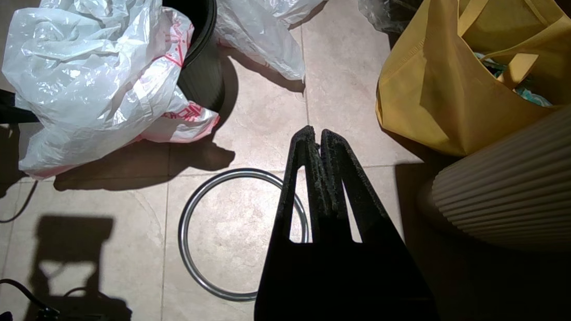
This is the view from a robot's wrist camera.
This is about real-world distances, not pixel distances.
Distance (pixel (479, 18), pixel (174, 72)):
18.3 in
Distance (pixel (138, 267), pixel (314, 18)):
27.0 in
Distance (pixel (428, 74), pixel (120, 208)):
25.7 in
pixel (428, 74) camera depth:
23.5 in
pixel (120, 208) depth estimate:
27.1 in
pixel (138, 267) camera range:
25.8 in
